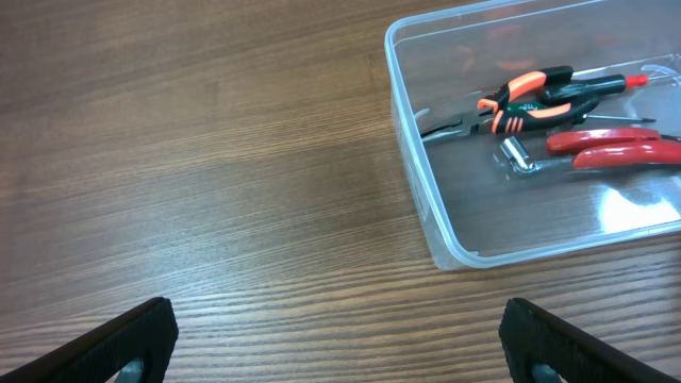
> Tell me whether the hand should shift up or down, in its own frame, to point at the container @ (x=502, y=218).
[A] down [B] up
A
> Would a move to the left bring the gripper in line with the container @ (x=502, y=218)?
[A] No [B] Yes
A
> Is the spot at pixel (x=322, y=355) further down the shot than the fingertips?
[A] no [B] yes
B
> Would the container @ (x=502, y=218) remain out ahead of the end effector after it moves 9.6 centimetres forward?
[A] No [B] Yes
B
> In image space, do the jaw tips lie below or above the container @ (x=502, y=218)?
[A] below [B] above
A
